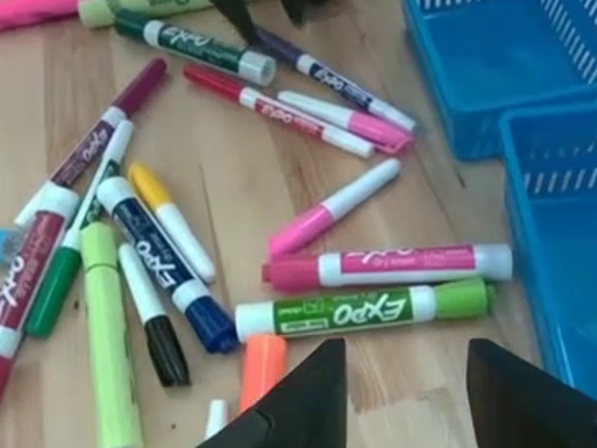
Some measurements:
1. Which side of the yellow-capped marker at (151, 191) would you tap to send it away from the middle of the picture, right or left?
Right
2. If the orange cap at (264, 347) drifted to the left in the image, would it gain clearance from the green marker at (381, 309)?
Yes
3. If you numbered the yellow-capped marker at (151, 191) and the green marker at (381, 309) from left to right, which would get number 1: the yellow-capped marker at (151, 191) or the green marker at (381, 309)?
The yellow-capped marker
4. From the camera's view, which way, right or left, would the orange cap at (264, 347) need to slide to meet the gripper?
Right
5. If the robot collected items in top-down order as shown in the photo, which of the yellow-capped marker at (151, 191) or the orange cap at (264, 347) would be collected later?
The orange cap
